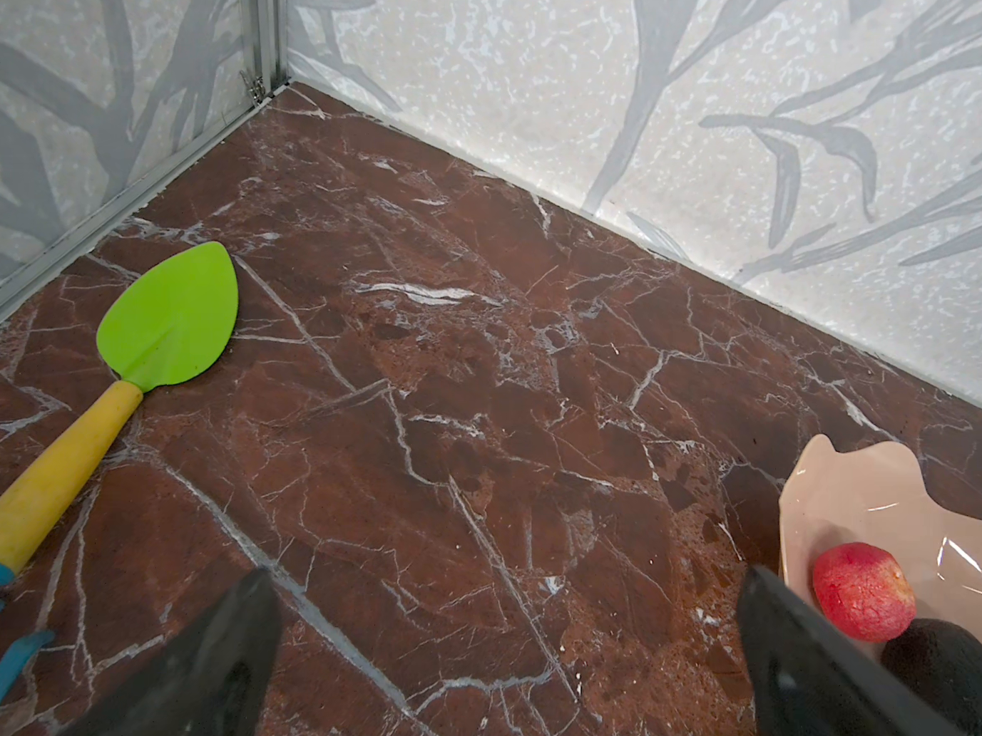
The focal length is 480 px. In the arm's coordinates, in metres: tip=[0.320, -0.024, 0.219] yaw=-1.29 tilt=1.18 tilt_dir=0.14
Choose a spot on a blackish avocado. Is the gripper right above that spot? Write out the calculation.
Blackish avocado: at (934, 656)
Spot straight below the gripper: (366, 693)
Error right in the picture ≈ 0.353 m
Error up in the picture ≈ 0.019 m
Picture right, in the arm's axes = (cos(yaw), sin(yaw)) = (cos(-1.29), sin(-1.29)) = (0.277, -0.961)
Picture up, in the arm's axes = (-sin(yaw), cos(yaw)) = (0.961, 0.277)
Move = error right × picture right + error up × picture up = 0.353 × (0.277, -0.961) + 0.019 × (0.961, 0.277) = (0.116, -0.334) m
Target = tip + move = (0.320, -0.024) + (0.116, -0.334) = (0.436, -0.358) m
Length of the move = √(0.116² + (-0.334)²) = 0.354 m
Lined up (within 0.02 m)? 0.354 ≥ 0.02, so no
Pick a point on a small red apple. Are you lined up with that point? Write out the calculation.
Small red apple: at (863, 591)
Spot straight below the gripper: (366, 693)
Error right in the picture ≈ 0.315 m
Error up in the picture ≈ 0.053 m
Picture right, in the arm's axes = (cos(yaw), sin(yaw)) = (cos(-1.29), sin(-1.29)) = (0.277, -0.961)
Picture up, in the arm's axes = (-sin(yaw), cos(yaw)) = (0.961, 0.277)
Move = error right × picture right + error up × picture up = 0.315 × (0.277, -0.961) + 0.053 × (0.961, 0.277) = (0.138, -0.288) m
Target = tip + move = (0.320, -0.024) + (0.138, -0.288) = (0.458, -0.312) m
Length of the move = √(0.138² + (-0.288)²) = 0.319 m
Lined up (within 0.02 m)? 0.319 ≥ 0.02, so no
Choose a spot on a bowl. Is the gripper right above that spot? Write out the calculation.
Bowl: at (853, 496)
Spot straight below the gripper: (366, 693)
Error right in the picture ≈ 0.361 m
Error up in the picture ≈ 0.123 m
Picture right, in the arm's axes = (cos(yaw), sin(yaw)) = (cos(-1.29), sin(-1.29)) = (0.277, -0.961)
Picture up, in the arm's axes = (-sin(yaw), cos(yaw)) = (0.961, 0.277)
Move = error right × picture right + error up × picture up = 0.361 × (0.277, -0.961) + 0.123 × (0.961, 0.277) = (0.218, -0.313) m
Target = tip + move = (0.320, -0.024) + (0.218, -0.313) = (0.538, -0.337) m
Length of the move = √(0.218² + (-0.313)²) = 0.381 m
Lined up (within 0.02 m)? 0.381 ≥ 0.02, so no
